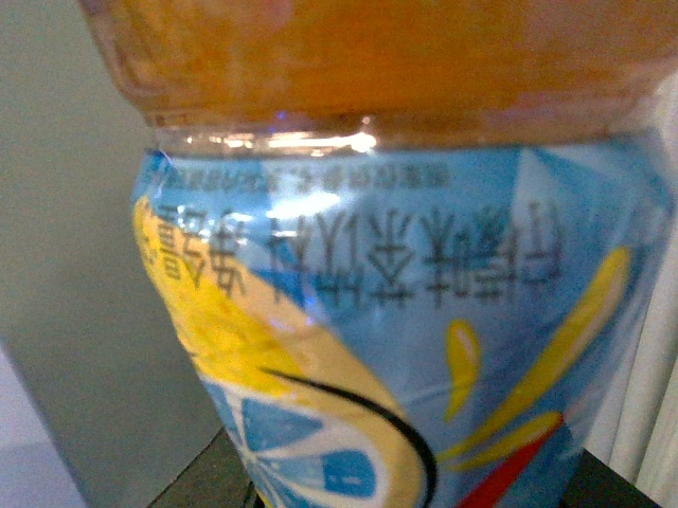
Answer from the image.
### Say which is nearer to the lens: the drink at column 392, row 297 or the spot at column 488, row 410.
spot at column 488, row 410

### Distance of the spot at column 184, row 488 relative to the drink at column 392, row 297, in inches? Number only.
2.6

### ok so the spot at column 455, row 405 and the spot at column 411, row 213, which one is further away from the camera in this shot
spot at column 411, row 213

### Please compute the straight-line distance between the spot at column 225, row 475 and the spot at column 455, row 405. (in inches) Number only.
1.7

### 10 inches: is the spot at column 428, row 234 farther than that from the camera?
No

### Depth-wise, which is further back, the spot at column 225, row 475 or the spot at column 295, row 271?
spot at column 295, row 271

